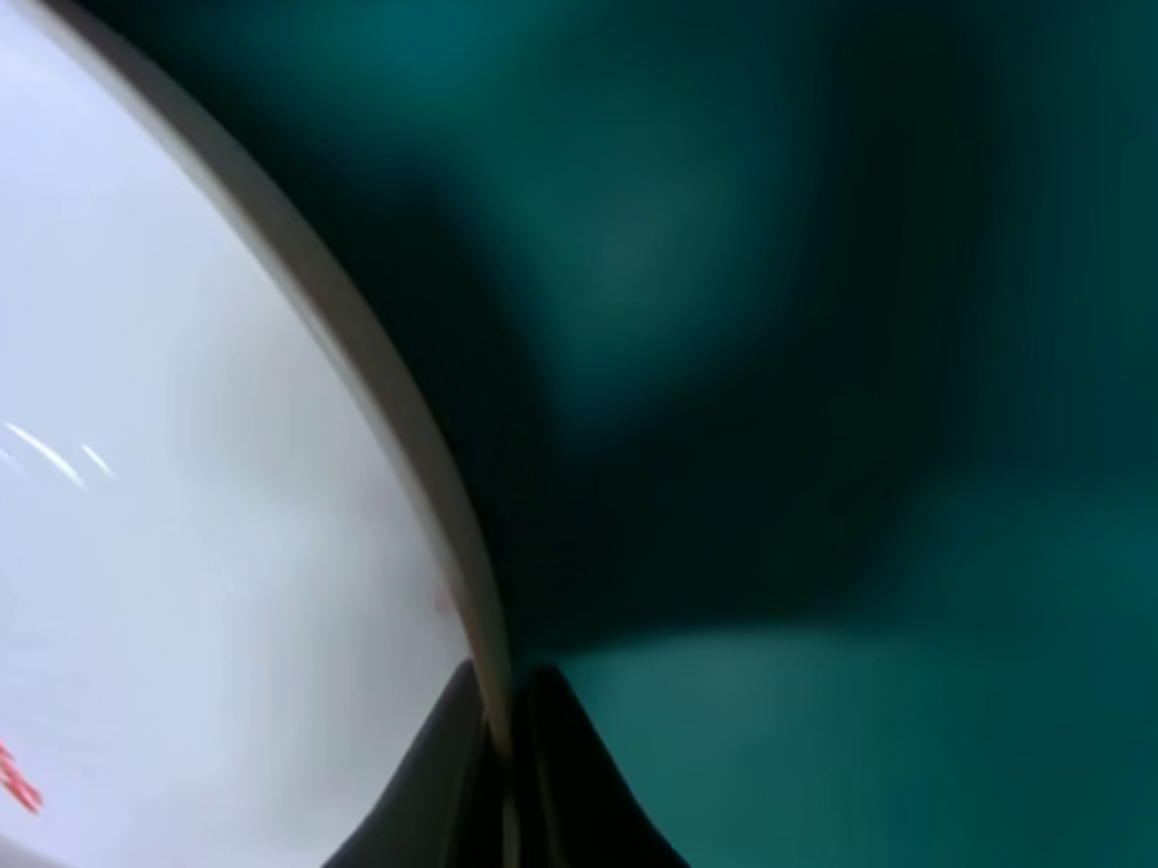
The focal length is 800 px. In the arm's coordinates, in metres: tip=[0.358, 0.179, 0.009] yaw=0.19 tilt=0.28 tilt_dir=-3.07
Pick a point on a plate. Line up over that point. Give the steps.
Plate: pixel (47, 426)
Going straight down, the gripper lands at: (533, 646)
Error right in the picture ≈ -0.069 m
Error up in the picture ≈ 0.026 m
Picture right, in the arm's axes = (cos(yaw), sin(yaw)) = (cos(0.19), sin(0.19)) = (0.982, 0.189)
Picture up, in the arm's axes = (-sin(yaw), cos(yaw)) = (-0.189, 0.982)
Move = error right · picture right + error up · picture up = -0.069 · (0.982, 0.189) + 0.026 · (-0.189, 0.982) = (-0.073, 0.012) m
Target = tip + move = (0.358, 0.179) + (-0.073, 0.012) = (0.285, 0.191) m
Distance to move = √((-0.073)² + 0.012²) = 0.074 m
Lined up already (within 0.02 m)? 0.074 ≥ 0.02, so no
